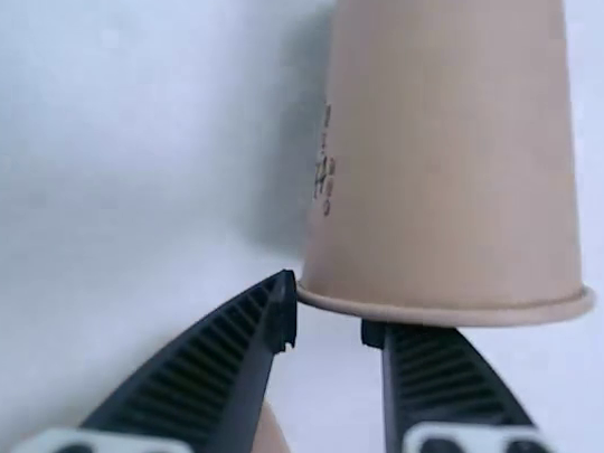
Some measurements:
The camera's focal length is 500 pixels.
Please report the distance between the lens and the paper cup at (444,139).
Options: 5.6 centimetres | 12.1 centimetres | 25.9 centimetres | 55.7 centimetres
12.1 centimetres
So how far away from us is point (44,20) in this picture?
Options: 6.9 centimetres | 14.7 centimetres
14.7 centimetres
Can you tell me which is farther away, point (462,314) or point (354,150)?
Options: point (462,314) | point (354,150)
point (354,150)
Point (52,58) or point (243,393), farther from camera?
Options: point (243,393) | point (52,58)
point (52,58)
Can you estimate how far point (52,58) is from point (243,393)?
Options: 10.9 centimetres | 7.2 centimetres
10.9 centimetres
Taking 8.8 centimetres as the threshold, is point (68,236) beyond it from the camera?
Options: No | Yes
Yes
Tell me how far into the scene point (131,163) sits, measured from the camera.
Options: 15.8 centimetres | 10.2 centimetres
15.8 centimetres
